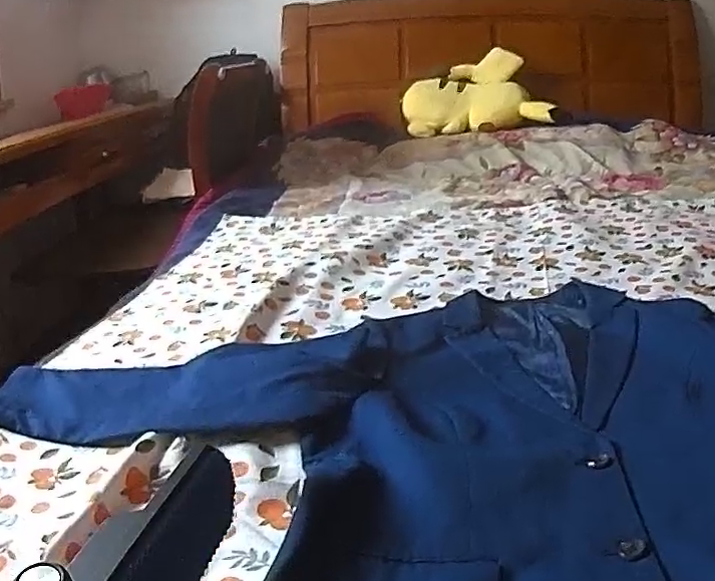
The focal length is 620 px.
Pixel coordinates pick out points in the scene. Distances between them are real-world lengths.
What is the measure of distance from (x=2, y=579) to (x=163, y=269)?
0.85 m

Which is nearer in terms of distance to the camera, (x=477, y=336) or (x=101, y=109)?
(x=477, y=336)

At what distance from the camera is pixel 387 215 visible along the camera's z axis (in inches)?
51.62

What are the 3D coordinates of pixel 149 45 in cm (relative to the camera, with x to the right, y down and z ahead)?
(-86.0, -94.3, 222.4)

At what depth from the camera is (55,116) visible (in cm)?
206.9

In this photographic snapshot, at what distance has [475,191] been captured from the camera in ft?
4.76

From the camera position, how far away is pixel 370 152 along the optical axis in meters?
1.84

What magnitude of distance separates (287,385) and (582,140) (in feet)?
4.61

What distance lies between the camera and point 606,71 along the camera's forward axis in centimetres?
193.2

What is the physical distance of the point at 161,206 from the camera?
1791 mm

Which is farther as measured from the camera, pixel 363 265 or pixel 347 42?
pixel 347 42

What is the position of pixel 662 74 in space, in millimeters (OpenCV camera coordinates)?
(1058, -778, 1907)

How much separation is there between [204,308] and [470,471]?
0.56 meters

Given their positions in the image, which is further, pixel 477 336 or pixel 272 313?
pixel 272 313

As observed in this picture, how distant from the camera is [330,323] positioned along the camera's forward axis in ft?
2.69

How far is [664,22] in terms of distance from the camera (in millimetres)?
1876

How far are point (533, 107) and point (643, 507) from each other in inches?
62.36

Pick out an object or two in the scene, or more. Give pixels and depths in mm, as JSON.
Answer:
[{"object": "flowery bedspread", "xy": [589, 255], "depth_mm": 959}, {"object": "navy jacket", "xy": [488, 535], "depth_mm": 415}]
